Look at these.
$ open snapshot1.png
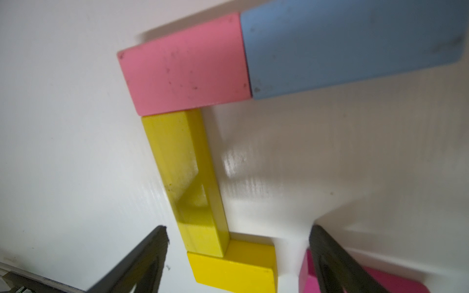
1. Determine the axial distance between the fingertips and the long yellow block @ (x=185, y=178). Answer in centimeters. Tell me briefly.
About 1.2 centimeters, forward only.
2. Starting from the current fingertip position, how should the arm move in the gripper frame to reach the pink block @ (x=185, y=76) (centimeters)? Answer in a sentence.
The fingertips need to go 2.2 centimeters left, 8.1 centimeters up and 1.2 centimeters forward.
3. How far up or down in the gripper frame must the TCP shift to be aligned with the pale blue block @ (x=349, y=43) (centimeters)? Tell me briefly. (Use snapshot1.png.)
Just 9.1 centimeters up.
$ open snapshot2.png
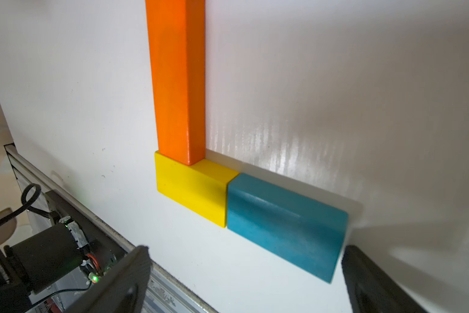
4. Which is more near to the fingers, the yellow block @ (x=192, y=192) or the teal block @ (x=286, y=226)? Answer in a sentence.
That would be the teal block.
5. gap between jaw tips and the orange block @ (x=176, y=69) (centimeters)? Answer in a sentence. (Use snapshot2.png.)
That's about 9.6 centimeters.
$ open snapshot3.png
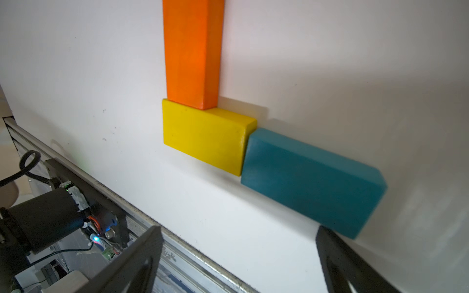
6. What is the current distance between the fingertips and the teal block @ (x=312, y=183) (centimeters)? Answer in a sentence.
The teal block @ (x=312, y=183) is 5.2 centimeters away.
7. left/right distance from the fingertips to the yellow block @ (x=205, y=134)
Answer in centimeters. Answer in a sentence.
That's 1.8 centimeters left.
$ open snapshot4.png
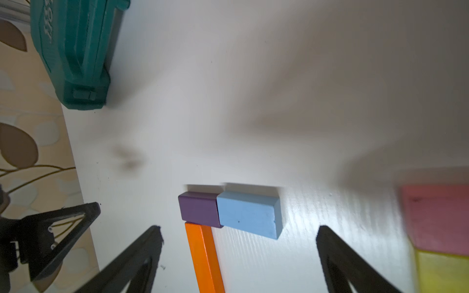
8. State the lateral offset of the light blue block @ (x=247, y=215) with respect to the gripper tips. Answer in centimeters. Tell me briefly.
Just about 1.0 centimeters right.
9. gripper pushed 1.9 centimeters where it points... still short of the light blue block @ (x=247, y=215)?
Yes
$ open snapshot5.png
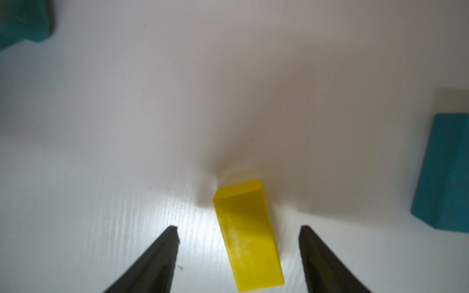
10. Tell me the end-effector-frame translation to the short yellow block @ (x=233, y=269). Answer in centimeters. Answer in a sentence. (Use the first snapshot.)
Move the gripper 0.2 centimeters left, 2.6 centimeters down and 0.1 centimeters back.
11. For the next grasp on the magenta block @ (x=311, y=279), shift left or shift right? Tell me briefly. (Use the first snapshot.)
Right, judging by the image.
